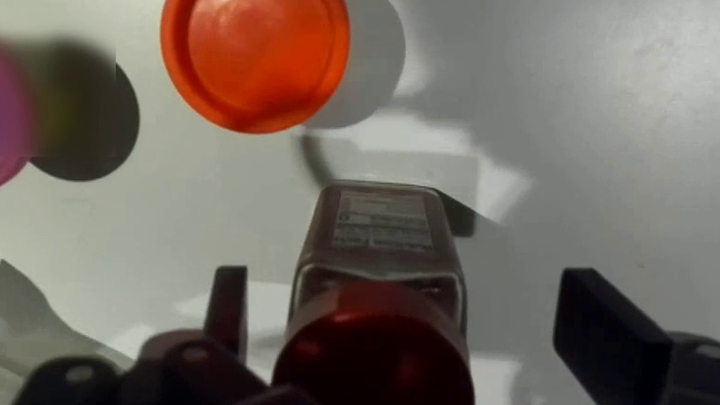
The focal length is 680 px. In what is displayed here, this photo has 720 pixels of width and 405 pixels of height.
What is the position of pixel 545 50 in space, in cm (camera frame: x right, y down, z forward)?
(5.9, -4.9, 23.0)

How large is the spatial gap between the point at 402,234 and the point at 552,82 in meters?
0.082

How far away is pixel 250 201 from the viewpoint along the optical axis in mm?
248

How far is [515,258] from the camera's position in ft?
0.824

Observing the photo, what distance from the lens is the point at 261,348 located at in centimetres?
26.6

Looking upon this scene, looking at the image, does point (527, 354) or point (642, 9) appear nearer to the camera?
point (642, 9)

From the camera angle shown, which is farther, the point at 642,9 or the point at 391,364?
the point at 642,9

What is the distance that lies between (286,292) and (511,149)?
9.6 cm

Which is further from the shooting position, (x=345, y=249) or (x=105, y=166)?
(x=105, y=166)

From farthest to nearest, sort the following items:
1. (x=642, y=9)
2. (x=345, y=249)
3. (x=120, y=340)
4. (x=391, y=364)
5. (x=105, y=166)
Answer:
1. (x=120, y=340)
2. (x=105, y=166)
3. (x=642, y=9)
4. (x=345, y=249)
5. (x=391, y=364)

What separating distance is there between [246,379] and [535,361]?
6.90 inches

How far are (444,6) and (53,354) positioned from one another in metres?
0.202

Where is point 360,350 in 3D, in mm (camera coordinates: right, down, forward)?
(0, 31, 144)

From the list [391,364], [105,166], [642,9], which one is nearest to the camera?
[391,364]

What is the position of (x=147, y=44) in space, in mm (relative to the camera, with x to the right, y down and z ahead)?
(-75, -56, 233)

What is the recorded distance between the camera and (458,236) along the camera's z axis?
0.250 meters

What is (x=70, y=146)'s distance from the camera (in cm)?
24.5

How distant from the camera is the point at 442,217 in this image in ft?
0.687

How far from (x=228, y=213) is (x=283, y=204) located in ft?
0.069

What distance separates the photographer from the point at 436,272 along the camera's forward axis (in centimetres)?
17.2

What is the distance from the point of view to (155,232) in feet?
0.831

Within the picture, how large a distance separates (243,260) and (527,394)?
118 mm

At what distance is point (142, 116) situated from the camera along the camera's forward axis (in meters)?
0.240
